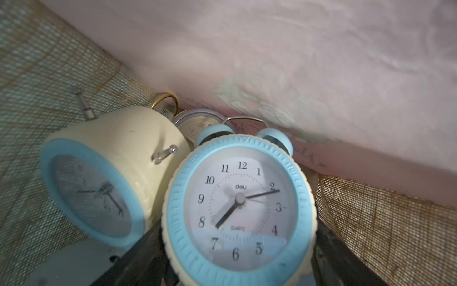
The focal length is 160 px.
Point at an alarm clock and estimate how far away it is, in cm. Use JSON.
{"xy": [240, 222], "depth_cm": 8.6}
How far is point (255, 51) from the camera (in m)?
0.08
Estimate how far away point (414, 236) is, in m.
0.12
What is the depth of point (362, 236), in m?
0.15
